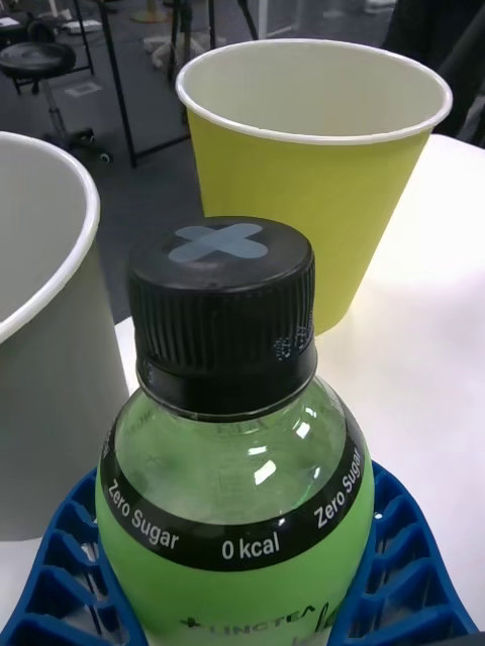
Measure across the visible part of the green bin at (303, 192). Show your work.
Physical span ≈ 18.3 cm
Edges: (182, 102), (393, 211)
Span in pixels = √((393 - 182)² + (211 - 102)²) = 237 px
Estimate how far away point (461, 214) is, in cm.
58.5
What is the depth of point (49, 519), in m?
0.283
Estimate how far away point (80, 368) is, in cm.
20.6
